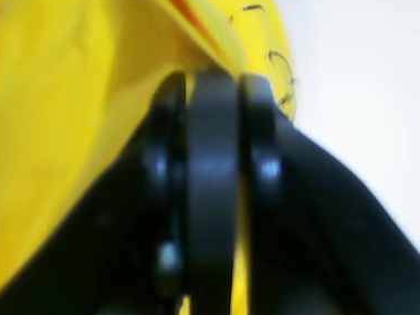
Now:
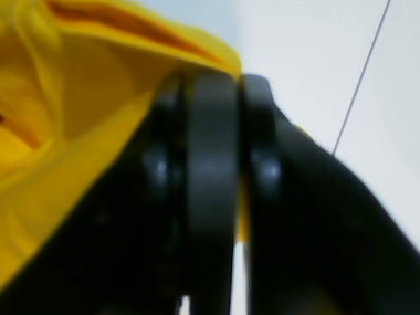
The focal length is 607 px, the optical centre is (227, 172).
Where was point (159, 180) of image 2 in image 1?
on the gripper
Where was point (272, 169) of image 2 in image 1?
on the gripper
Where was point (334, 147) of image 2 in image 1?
out of view
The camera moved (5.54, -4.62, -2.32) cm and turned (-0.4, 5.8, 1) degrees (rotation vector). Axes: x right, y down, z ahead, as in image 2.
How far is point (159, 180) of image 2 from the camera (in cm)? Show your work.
Match in image 1: it moves with the camera, so can't triangulate
Estimated depth ≈ 9.0 cm
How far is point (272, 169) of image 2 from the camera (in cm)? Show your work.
Match in image 1: it moves with the camera, so can't triangulate
Estimated depth ≈ 9.3 cm
